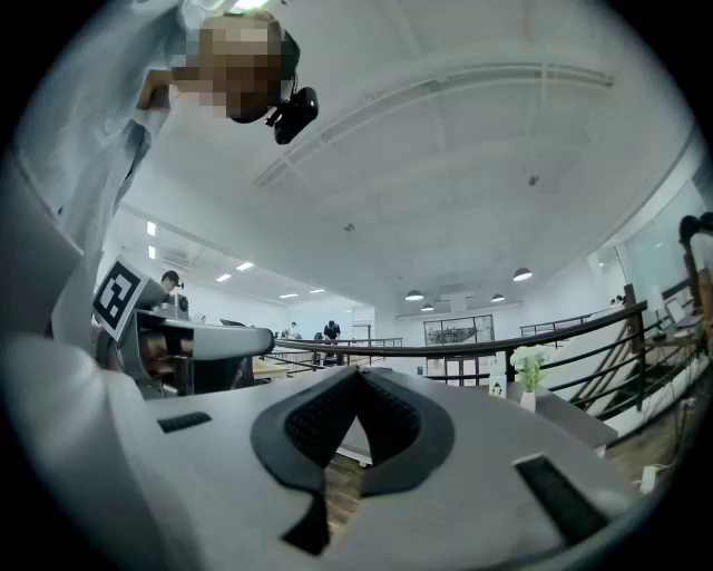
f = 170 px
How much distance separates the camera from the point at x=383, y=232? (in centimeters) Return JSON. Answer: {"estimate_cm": 417.5}
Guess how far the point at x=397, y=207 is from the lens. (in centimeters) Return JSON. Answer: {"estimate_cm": 336.8}
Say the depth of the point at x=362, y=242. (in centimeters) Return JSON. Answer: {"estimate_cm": 460.6}
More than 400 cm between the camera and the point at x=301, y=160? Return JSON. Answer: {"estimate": false}
